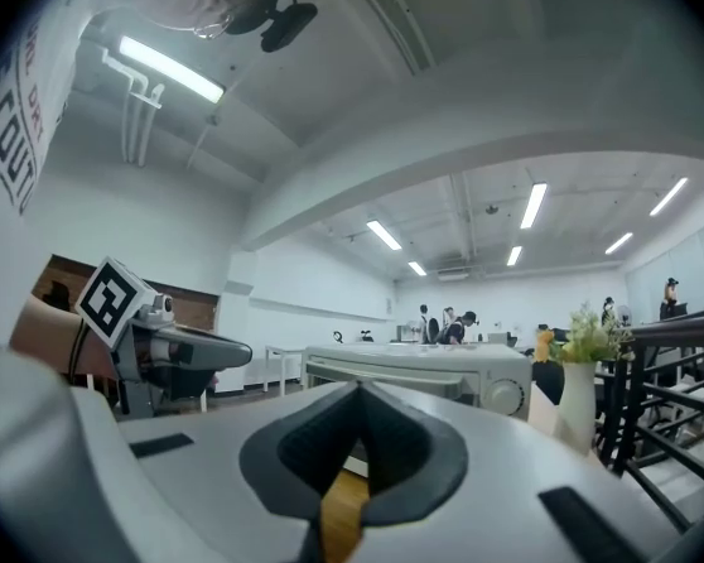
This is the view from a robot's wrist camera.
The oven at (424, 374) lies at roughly 0.26m from the camera.
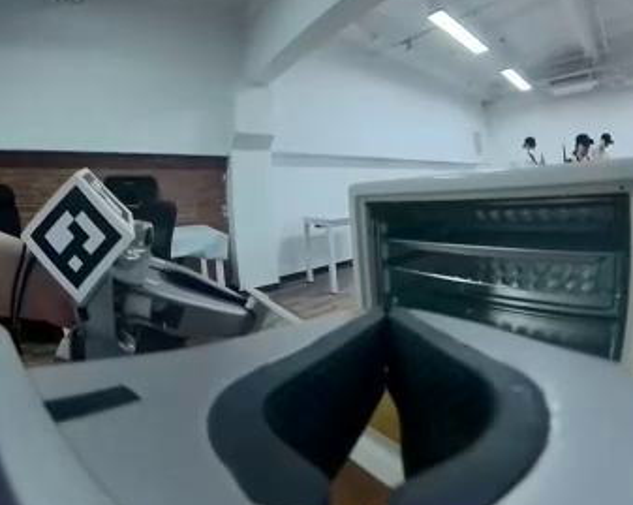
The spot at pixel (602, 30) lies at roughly 1.93m from the camera.
